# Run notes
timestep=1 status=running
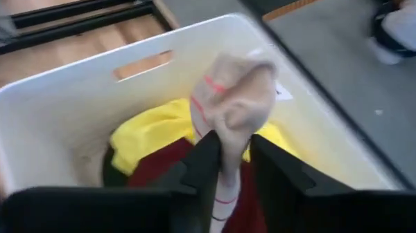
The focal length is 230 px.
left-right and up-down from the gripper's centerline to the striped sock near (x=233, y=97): left: 0 cm and up: 2 cm
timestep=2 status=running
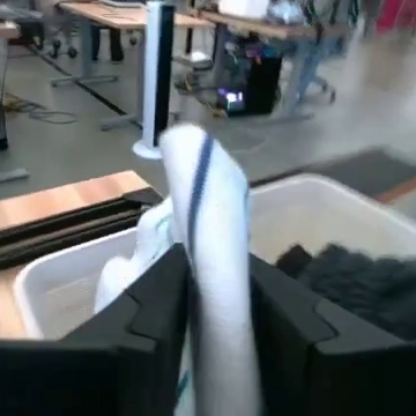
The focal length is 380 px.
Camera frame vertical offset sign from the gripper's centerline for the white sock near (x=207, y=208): up
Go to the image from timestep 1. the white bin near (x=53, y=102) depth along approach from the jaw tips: 13 cm
